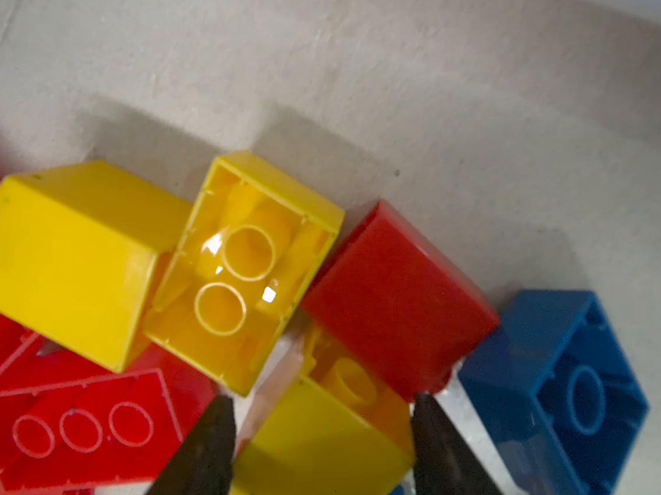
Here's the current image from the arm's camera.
Working leftmost-first in the camera view, which should be grasped before the other, the yellow lego near (89, 227) or the red lego near (390, 297)?
the yellow lego
From this camera angle, which side of the yellow lego near (89, 227) should you search to find the stray blue brick near (548, 380): left or right?
right
Suppose the stray blue brick near (548, 380) gets packed so it sits right over the red lego near (390, 297). In the photo, does the stray blue brick near (548, 380) move right or left?
left
